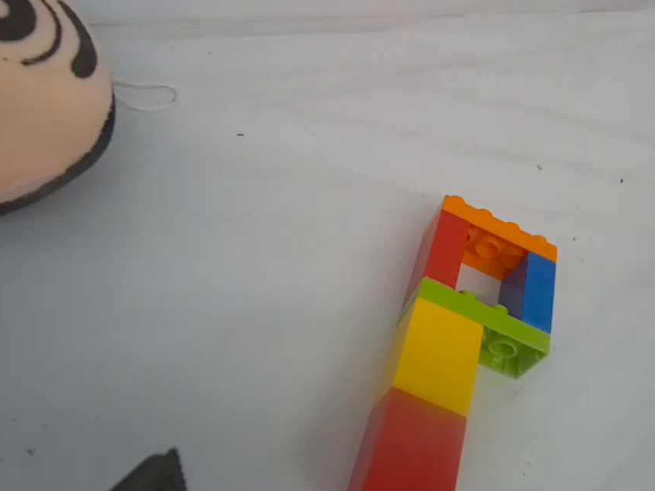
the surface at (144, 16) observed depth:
312mm
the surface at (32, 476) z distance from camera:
196mm
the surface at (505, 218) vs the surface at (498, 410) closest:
the surface at (498, 410)
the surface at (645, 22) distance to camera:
461mm
